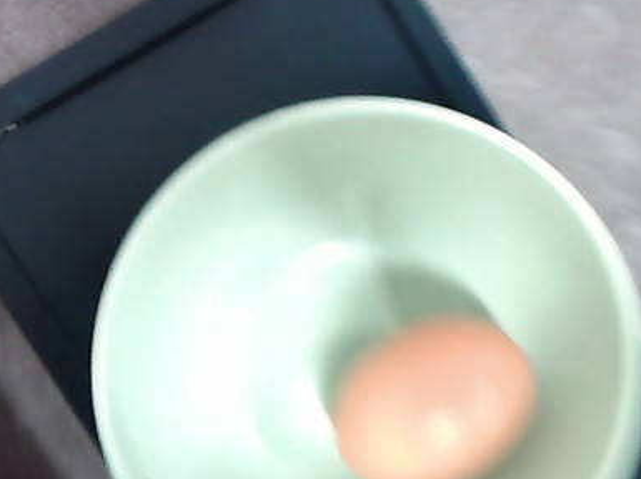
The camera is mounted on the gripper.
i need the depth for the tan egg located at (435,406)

Around 22.6 cm.

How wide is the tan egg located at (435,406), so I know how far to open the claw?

Around 6.4 cm.

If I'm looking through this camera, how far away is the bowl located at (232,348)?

Around 23.4 cm.

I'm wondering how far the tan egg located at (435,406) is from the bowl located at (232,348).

Around 6.5 cm.

